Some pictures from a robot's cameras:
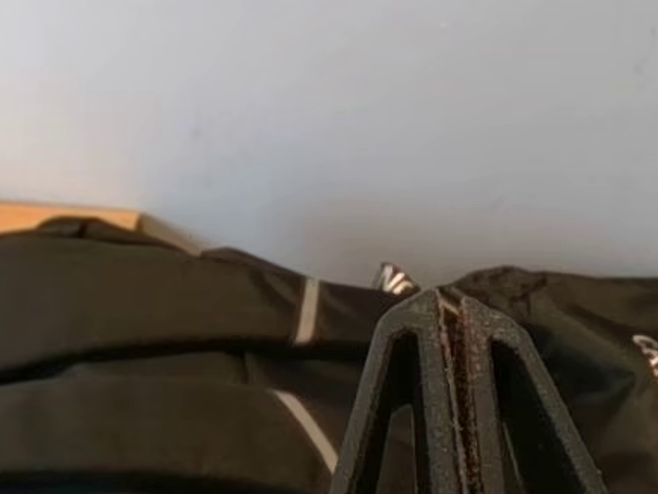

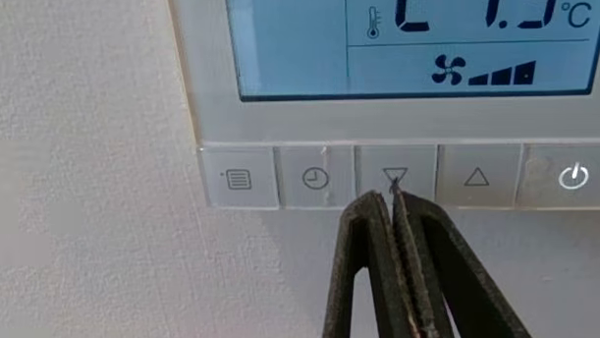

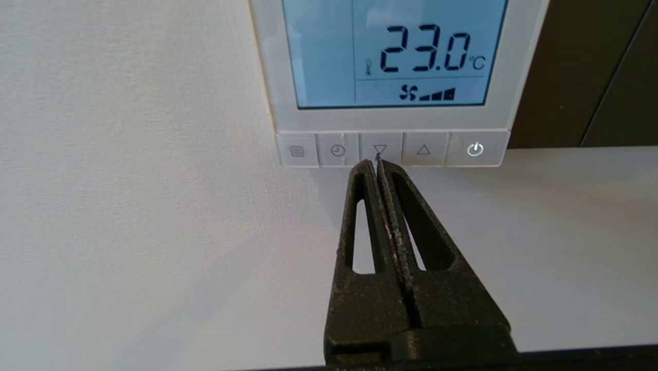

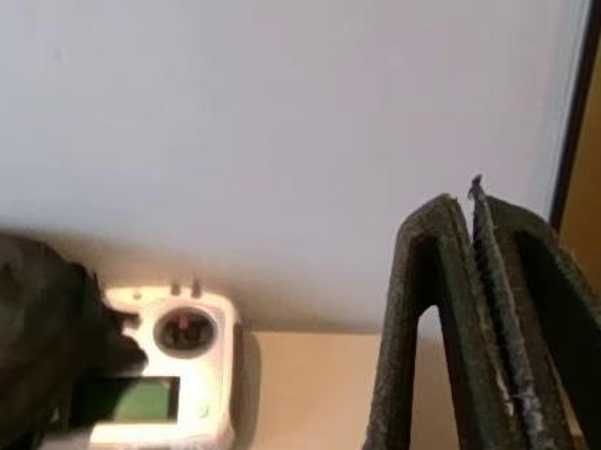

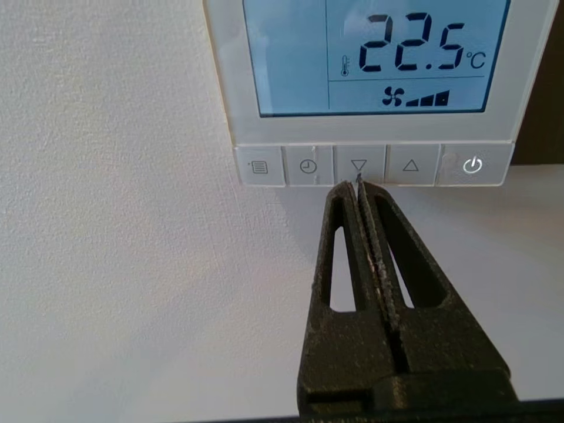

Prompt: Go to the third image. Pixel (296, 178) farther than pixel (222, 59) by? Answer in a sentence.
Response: Along the optical axis, pixel (296, 178) lies beyond pixel (222, 59) by 3.0 cm.

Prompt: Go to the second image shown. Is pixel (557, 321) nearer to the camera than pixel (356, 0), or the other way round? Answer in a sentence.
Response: Of pixel (356, 0) and pixel (557, 321), the lower depth value goes to pixel (356, 0).

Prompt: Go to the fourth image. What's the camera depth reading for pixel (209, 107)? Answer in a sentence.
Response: Pixel (209, 107) has a depth from the camera of 67.7 cm.

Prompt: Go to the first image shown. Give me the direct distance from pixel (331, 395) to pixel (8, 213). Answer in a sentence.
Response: The straight-line distance between pixel (331, 395) and pixel (8, 213) is 39.2 cm.

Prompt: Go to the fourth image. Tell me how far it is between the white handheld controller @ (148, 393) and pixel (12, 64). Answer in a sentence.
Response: The white handheld controller @ (148, 393) and pixel (12, 64) are 26.9 cm apart.

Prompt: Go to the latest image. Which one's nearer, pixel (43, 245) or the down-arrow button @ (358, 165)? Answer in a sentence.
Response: Of the down-arrow button @ (358, 165) and pixel (43, 245), the one nearer the lens is the down-arrow button @ (358, 165).

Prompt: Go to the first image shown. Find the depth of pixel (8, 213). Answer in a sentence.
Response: The estimated depth of pixel (8, 213) from the camera is 82.3 cm.

